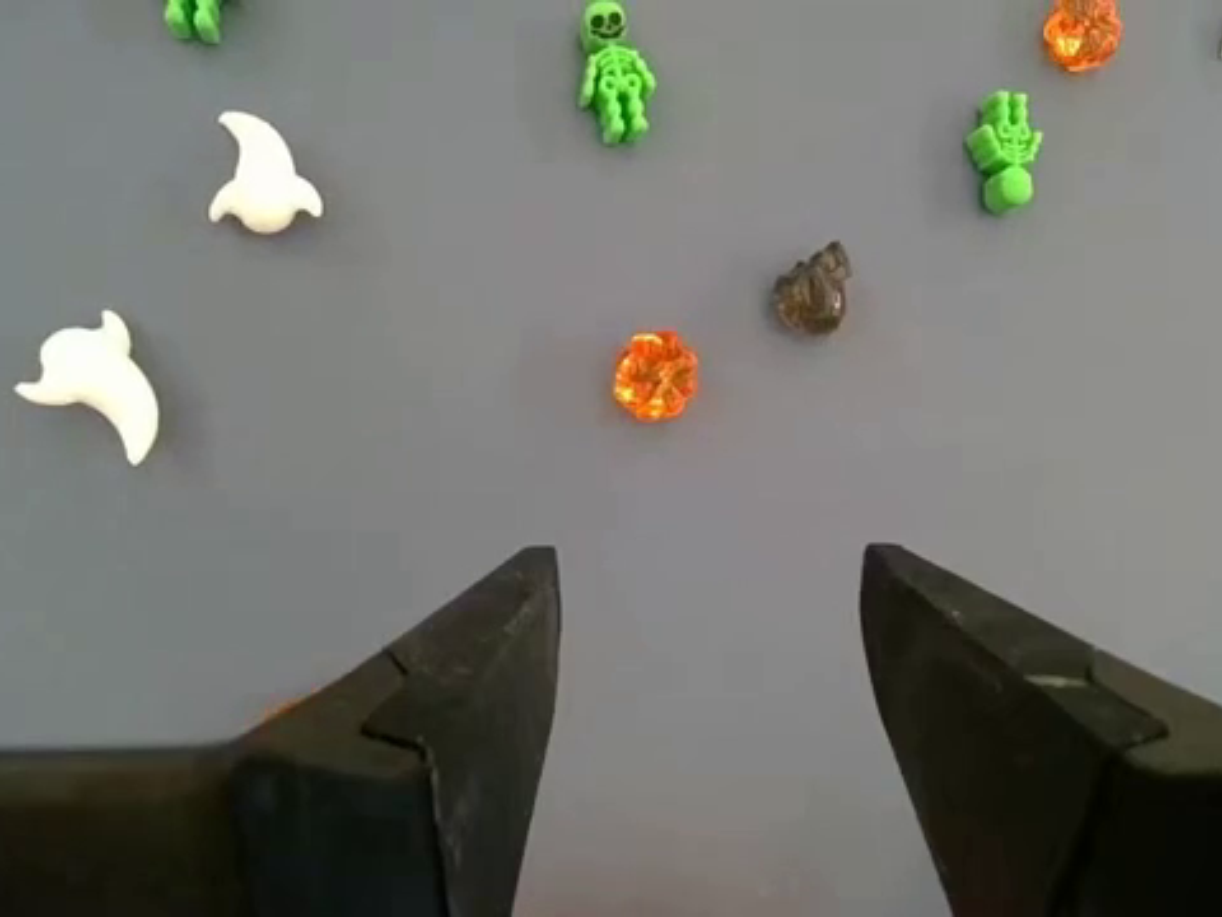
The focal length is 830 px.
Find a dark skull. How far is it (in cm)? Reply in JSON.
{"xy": [813, 291], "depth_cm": 22.3}
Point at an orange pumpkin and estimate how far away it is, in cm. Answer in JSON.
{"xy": [655, 378], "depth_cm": 21.5}
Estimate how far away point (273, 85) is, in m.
0.202
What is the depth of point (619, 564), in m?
0.220
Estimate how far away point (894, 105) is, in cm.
24.6
